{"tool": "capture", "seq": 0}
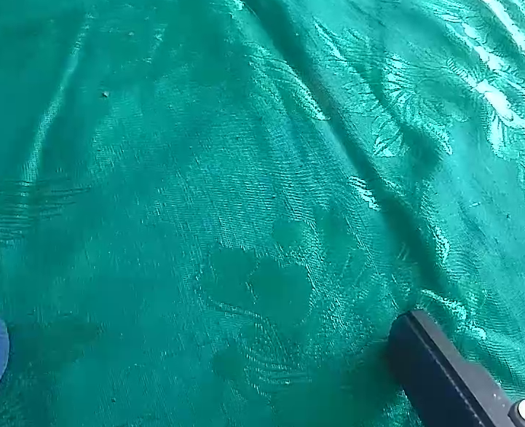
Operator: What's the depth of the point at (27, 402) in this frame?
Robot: 9.5 centimetres.
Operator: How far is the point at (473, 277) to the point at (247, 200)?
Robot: 7.5 centimetres.
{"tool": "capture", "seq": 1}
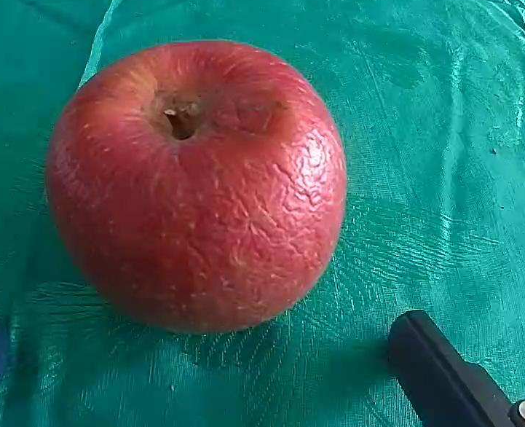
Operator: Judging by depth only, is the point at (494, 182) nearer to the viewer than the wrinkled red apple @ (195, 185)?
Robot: No.
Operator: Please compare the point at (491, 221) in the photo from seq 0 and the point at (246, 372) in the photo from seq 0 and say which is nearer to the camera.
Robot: The point at (246, 372) in the photo from seq 0.
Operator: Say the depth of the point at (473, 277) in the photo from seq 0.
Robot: 12.9 centimetres.
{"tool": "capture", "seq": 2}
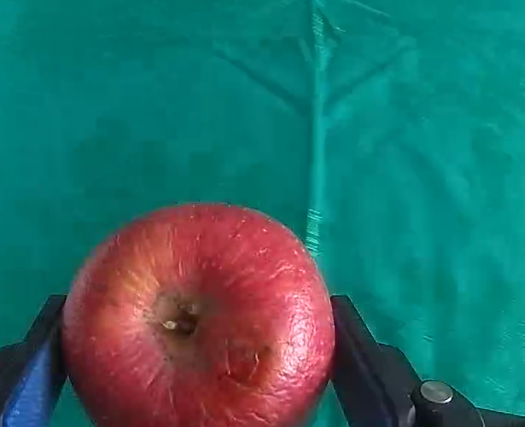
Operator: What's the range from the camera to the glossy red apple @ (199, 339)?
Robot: 8.3 centimetres.
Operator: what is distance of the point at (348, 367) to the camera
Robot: 9.0 centimetres.
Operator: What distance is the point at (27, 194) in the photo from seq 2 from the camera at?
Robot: 22.0 centimetres.
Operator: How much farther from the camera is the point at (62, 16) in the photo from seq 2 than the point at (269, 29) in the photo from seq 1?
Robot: 9.0 centimetres.
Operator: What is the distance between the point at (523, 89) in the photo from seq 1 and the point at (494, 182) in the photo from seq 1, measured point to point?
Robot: 7.4 centimetres.
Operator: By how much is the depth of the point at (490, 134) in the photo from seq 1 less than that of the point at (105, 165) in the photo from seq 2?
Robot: 5.3 centimetres.
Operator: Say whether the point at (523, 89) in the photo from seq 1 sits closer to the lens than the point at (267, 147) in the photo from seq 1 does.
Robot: No.
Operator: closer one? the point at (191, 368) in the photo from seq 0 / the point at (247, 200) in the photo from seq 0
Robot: The point at (191, 368) in the photo from seq 0.
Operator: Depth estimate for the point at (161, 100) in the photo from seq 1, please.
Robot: 8.9 centimetres.
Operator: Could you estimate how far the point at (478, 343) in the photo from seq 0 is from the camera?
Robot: 11.8 centimetres.
